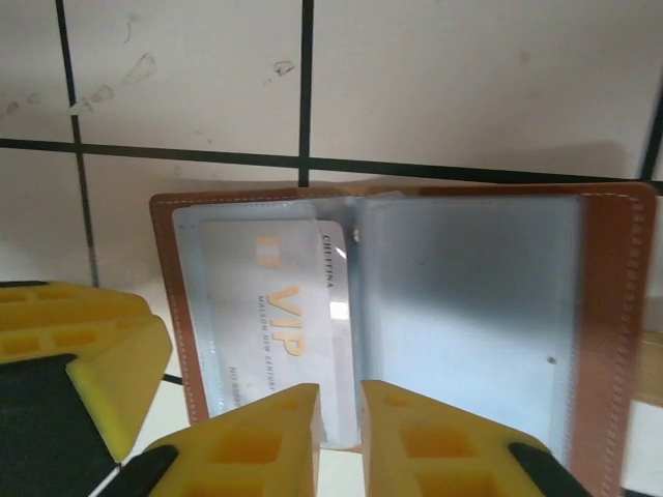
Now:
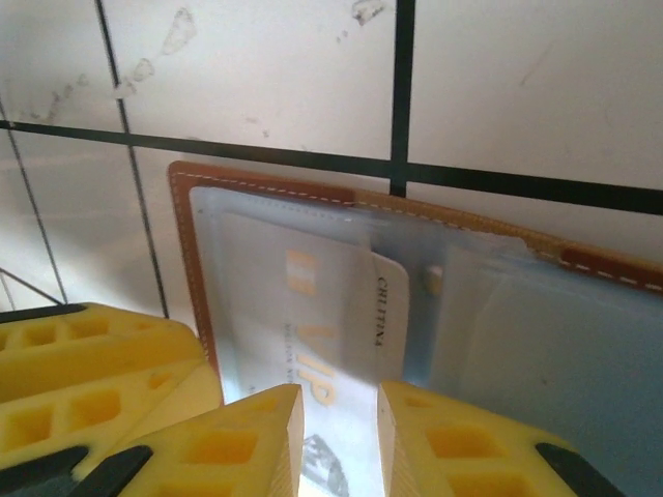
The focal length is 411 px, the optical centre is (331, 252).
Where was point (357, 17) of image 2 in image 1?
[277, 71]
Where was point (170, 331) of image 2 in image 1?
[126, 294]
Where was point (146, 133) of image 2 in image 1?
[99, 142]
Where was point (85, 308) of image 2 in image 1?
[42, 282]
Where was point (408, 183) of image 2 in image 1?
[310, 170]
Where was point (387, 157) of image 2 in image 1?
[296, 155]
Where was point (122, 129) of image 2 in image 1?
[73, 140]
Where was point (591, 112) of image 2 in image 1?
[403, 128]
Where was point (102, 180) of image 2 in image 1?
[40, 185]
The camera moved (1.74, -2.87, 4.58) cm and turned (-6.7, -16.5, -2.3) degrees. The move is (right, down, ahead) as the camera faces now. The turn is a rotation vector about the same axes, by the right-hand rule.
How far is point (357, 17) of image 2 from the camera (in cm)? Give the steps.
Match in image 1: (277, 71)
Lens distortion: small
Without the rotation = (277, 71) rotated by (6.7, 16.5, 2.3) degrees = (406, 9)
Shift in x = 406 - 357 = 49 px
Pixels from centre = 406 - 331 = 75 px
Depth = (focal length * move right - pixels from centre * move ahead) / shift = (411 * 1.74 - 75 * 4.58) / 49 = (715.14 - 343.5) / 49 = 371.64 / 49 = 7.6 cm
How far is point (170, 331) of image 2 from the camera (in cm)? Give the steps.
Match in image 1: (126, 294)
Lens distortion: small
Without the rotation = (126, 294) rotated by (6.7, 16.5, 2.3) degrees = (259, 239)
Shift in y = 239 - 331 = -92 px
Pixels from centre = 239 - 252 = -13 px
Depth = (focal length * move down - pixels from centre * move ahead) / shift = (411 * (-2.87) - (-13) * 4.58) / (-92) = (-1179.57 - (-59.54)) / (-92) = -1120.03 / (-92) = 12.2 cm
